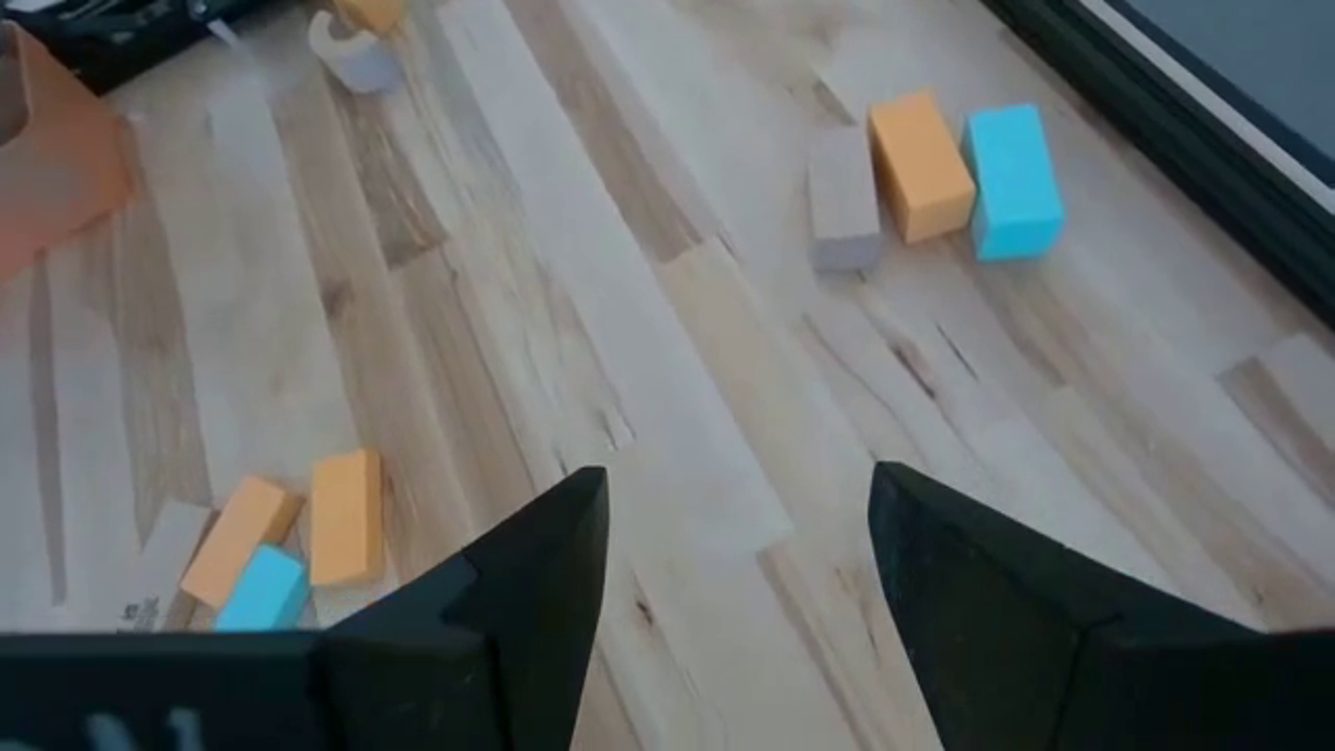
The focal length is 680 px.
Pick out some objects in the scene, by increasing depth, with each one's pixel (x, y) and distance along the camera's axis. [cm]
1. black plastic part: [1279, 224]; 27.6 cm
2. blue block: [1018, 211]; 28.5 cm
3. orange block: [927, 182]; 29.8 cm
4. gray block: [845, 209]; 30.4 cm
5. blue block: [272, 591]; 31.3 cm
6. orange block: [347, 520]; 31.8 cm
7. orange block: [259, 512]; 33.0 cm
8. orange box: [63, 163]; 42.3 cm
9. white tape roll: [361, 61]; 42.4 cm

